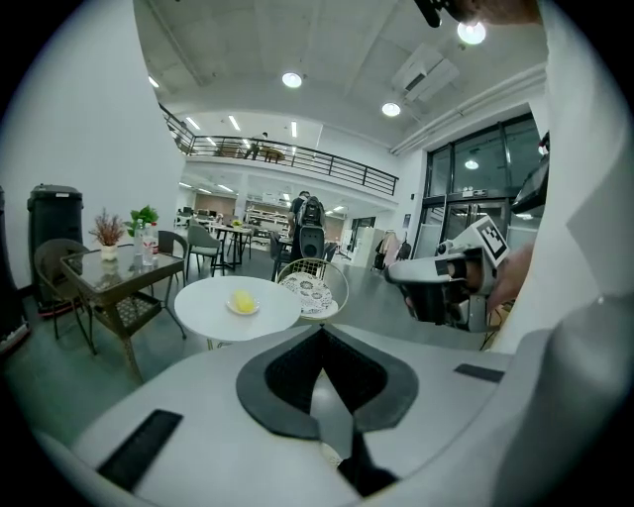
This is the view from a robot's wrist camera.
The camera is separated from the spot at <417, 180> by 4.292 m.
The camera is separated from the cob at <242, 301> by 0.471 m.
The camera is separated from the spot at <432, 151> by 3.790 m.
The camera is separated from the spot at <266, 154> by 4.364 m.
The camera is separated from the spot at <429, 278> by 0.165 m.
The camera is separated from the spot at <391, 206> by 5.250 m.
